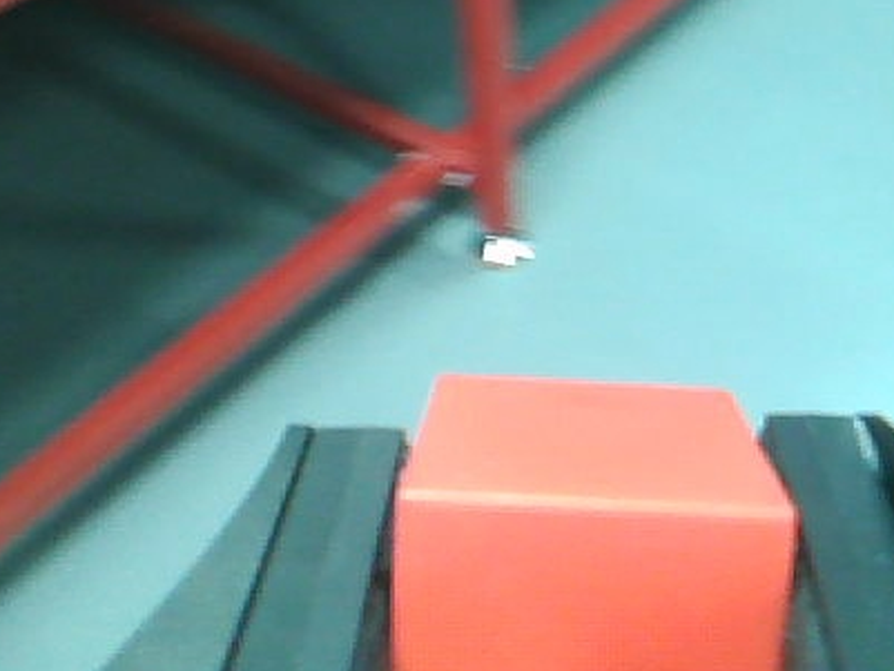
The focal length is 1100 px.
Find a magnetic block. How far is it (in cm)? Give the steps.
Position in the image: (594, 533)
Edges: (393, 571), (790, 571)
Size in pixels = 790 - 393 = 397 px
Actual size ≈ 3.6 cm
Depth = focal length · actual size / size in pixels = 1100 · 3.6 / 397 = 10.0 cm
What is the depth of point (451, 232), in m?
1.55
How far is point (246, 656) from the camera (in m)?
0.09
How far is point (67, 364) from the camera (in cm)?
137.9
